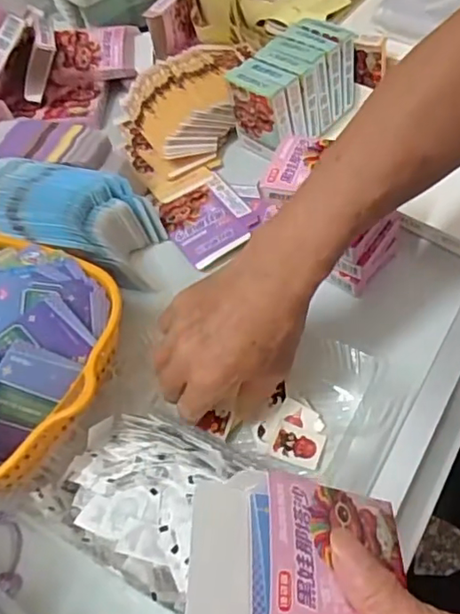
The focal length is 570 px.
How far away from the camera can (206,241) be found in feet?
1.905

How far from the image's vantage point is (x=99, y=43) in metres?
0.763

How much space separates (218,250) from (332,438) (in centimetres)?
22.2

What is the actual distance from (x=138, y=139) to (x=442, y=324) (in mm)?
411

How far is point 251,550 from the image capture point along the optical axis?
0.284 metres

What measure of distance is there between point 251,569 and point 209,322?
0.509ft

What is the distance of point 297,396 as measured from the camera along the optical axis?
1.518ft

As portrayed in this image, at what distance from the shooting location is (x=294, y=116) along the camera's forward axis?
599 mm

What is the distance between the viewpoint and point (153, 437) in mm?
451

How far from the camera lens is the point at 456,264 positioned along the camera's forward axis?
513 millimetres

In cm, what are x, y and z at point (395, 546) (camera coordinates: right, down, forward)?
(9.3, 13.1, 30.7)

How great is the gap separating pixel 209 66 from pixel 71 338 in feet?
1.399

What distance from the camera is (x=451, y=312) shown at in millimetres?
493

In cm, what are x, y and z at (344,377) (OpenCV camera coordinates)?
(9.8, 5.7, 46.5)

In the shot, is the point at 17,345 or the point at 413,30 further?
the point at 413,30

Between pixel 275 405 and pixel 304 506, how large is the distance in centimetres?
17.7

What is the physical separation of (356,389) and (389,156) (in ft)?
0.656

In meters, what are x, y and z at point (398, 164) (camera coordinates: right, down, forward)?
(0.108, -0.090, 0.342)

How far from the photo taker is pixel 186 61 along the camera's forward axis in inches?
28.67
